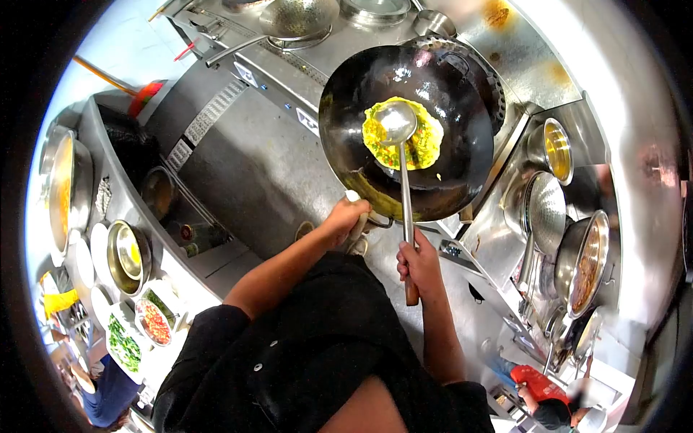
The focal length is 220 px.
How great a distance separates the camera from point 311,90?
0.607 meters

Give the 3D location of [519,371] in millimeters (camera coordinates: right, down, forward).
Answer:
(1448, 1313, 1367)

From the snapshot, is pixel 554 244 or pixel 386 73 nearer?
pixel 386 73

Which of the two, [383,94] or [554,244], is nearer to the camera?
[383,94]

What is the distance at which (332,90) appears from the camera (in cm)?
43.2

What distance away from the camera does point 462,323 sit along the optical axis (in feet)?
5.800

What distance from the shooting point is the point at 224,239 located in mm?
1068

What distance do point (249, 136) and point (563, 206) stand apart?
70.92 inches

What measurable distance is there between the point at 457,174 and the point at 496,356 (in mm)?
2223

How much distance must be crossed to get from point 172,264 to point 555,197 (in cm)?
145.2

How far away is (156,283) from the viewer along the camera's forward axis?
0.515 metres

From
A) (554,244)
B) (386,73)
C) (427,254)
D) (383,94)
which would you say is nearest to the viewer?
(427,254)

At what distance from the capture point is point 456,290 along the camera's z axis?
64.54 inches

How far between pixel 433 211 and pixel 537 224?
491 mm

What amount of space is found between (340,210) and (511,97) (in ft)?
3.540

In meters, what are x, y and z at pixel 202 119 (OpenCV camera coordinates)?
(-1.176, -0.817, 1.149)

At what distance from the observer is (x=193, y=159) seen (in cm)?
117.8

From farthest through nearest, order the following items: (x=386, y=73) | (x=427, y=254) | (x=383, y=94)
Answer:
(x=383, y=94)
(x=386, y=73)
(x=427, y=254)

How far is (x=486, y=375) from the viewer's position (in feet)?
6.077

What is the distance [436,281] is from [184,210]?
1357mm

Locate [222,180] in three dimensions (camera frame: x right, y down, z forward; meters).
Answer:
(-0.950, -0.340, 1.253)

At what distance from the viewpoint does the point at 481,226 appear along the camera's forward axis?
2.386 ft
